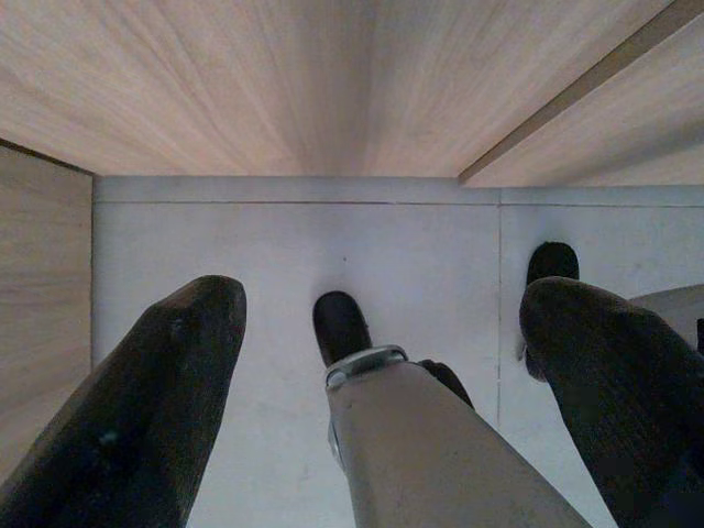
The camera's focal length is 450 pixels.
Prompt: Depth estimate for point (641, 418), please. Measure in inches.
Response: ~2.6 in

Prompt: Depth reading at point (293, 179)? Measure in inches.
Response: ~24.6 in

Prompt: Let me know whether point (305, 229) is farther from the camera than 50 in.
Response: No

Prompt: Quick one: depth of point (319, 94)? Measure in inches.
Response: ~12.0 in

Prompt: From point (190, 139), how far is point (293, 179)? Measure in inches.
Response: ~8.9 in

